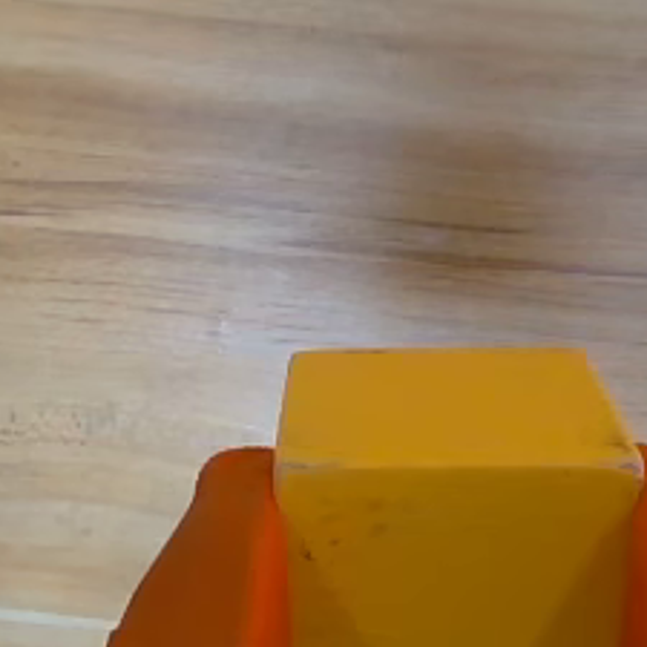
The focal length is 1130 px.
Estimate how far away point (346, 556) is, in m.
0.131
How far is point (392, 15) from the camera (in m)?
0.222
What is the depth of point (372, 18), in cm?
22.2
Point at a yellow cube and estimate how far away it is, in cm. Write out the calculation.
Location: (455, 487)
Opposite edges: (291, 550), (625, 550)
Apparent span = 625 - 291 = 334 px
True span ≈ 3.9 cm
Distance = focal length × true span / apparent span = 1130 × 3.9 / 334 = 13.2 cm
